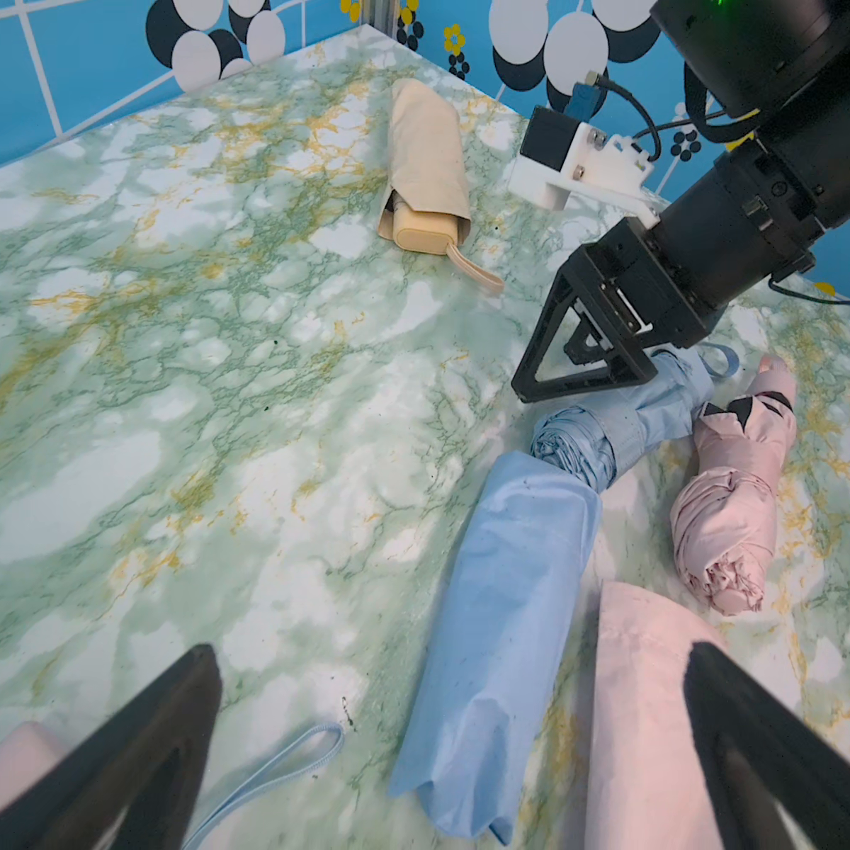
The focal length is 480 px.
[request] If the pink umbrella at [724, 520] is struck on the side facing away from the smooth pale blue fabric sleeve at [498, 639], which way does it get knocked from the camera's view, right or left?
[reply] Left.
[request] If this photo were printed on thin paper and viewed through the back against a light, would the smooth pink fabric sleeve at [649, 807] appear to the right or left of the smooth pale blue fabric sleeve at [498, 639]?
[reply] Left.
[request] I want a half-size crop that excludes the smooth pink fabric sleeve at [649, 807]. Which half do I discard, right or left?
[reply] Right.
